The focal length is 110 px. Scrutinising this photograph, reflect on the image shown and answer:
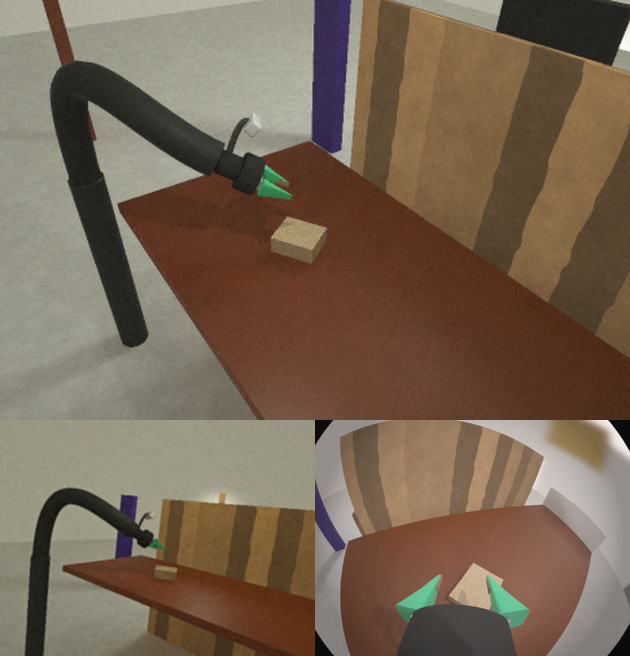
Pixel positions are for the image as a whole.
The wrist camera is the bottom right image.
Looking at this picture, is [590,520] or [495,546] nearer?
[495,546]

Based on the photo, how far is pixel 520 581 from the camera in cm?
29.9

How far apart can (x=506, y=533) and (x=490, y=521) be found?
89 mm

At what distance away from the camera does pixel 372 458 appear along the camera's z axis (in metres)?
0.243

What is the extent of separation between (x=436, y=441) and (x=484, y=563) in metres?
0.533

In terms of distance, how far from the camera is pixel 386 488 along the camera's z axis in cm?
37.7

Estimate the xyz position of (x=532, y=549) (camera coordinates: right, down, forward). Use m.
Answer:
(0.240, 0.045, 0.406)

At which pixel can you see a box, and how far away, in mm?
[473,588], 223 mm

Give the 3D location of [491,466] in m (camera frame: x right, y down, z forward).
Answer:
(0.116, -0.430, 0.572)

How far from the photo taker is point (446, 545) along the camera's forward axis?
34.2 centimetres

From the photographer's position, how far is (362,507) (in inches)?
13.83

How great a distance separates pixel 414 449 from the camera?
326mm

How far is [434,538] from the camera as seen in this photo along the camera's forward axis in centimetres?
35.3

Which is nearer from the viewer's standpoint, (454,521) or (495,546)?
(495,546)

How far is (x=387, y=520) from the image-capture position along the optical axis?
487 millimetres

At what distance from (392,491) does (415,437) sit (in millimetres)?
270

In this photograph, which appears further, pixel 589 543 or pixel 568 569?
pixel 589 543

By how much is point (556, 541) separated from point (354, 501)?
3.428 ft
